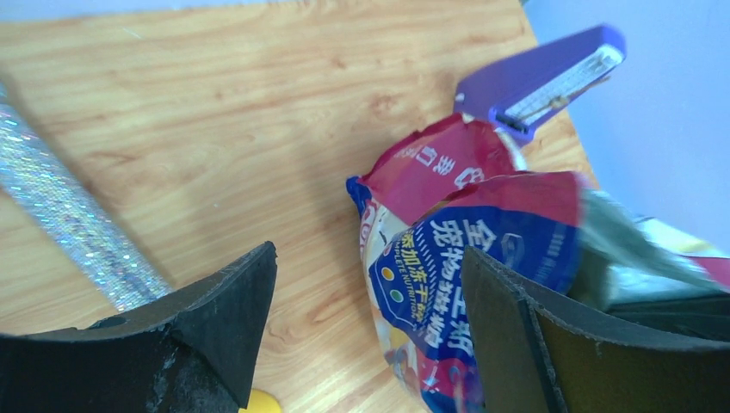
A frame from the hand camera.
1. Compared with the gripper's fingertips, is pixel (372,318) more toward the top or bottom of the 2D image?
Pixel (372,318) is closer to the bottom edge than the gripper's fingertips.
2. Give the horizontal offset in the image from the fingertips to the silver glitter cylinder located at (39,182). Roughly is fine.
About 24 cm to the left.
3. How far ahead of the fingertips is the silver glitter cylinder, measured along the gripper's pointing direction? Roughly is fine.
10 cm.
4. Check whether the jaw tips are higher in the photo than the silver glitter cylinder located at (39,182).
No.
